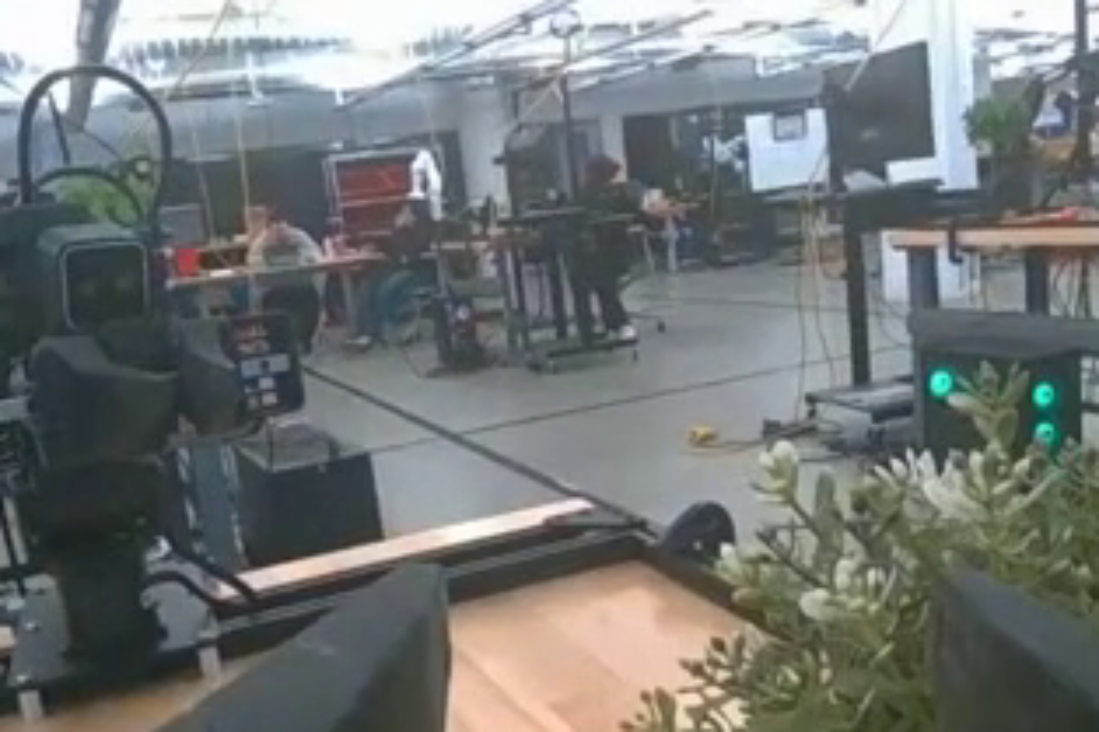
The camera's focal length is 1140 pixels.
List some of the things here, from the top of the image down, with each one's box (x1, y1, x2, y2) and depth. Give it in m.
- black monitor: [822, 42, 938, 186]; 4.125 m
- green leafy plant: [962, 91, 1032, 161]; 3.916 m
- black box with green lights: [914, 333, 1085, 459]; 3.390 m

